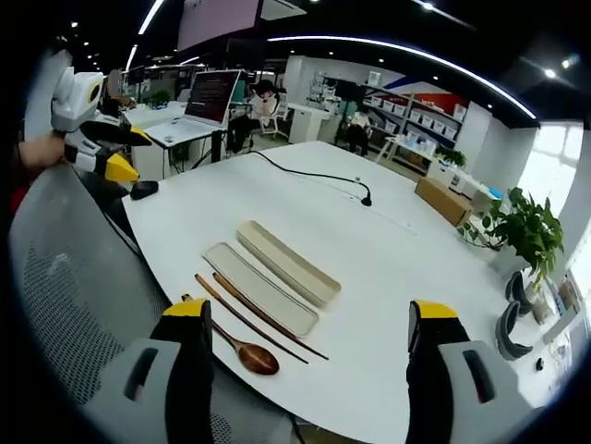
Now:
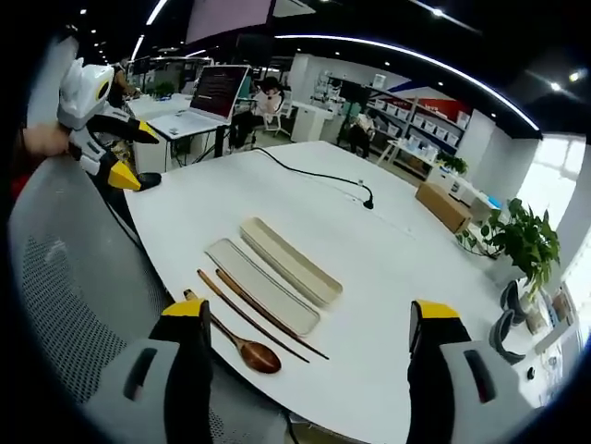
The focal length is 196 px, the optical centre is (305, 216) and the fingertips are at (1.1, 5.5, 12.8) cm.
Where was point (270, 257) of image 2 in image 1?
[267, 259]
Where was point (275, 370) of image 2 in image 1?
[273, 372]
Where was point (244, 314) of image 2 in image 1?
[242, 316]
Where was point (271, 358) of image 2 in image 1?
[269, 360]
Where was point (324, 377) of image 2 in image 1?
[323, 378]
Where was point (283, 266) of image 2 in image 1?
[281, 268]
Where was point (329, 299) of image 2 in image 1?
[327, 298]
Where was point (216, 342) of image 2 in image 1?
[215, 345]
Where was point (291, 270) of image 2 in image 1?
[288, 271]
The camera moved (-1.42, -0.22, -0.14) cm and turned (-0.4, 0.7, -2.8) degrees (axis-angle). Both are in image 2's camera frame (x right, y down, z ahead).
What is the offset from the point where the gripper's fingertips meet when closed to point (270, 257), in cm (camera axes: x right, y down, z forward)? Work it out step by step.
Same point in image 1: (267, 259)
Lens distortion: small
Without the rotation = (267, 259) rotated by (0.4, -0.7, 2.8) degrees = (263, 256)
Disparity in x = 263 - 270 = -7 px, too small to triangulate
Depth ≈ 35.9 cm
Right of the camera ≈ -6.6 cm
Down from the camera ≈ 7.7 cm
Offset = (right, down, depth) - fingertips = (-6.6, 7.7, 35.9) - (1.1, 5.5, 12.8) = (-7.7, 2.2, 23.1) cm
Would closing now pinch that exact spot? no
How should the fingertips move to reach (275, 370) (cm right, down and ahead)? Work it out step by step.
Same point in image 1: (273, 372)
Lens distortion: too large to triangulate
Depth ≈ 19.5 cm
Right of the camera ≈ -3.9 cm
Down from the camera ≈ 20.1 cm
Offset = (right, down, depth) - fingertips = (-3.9, 20.1, 19.5) - (1.1, 5.5, 12.8) = (-5.0, 14.6, 6.7) cm
Would closing now pinch that exact spot? no
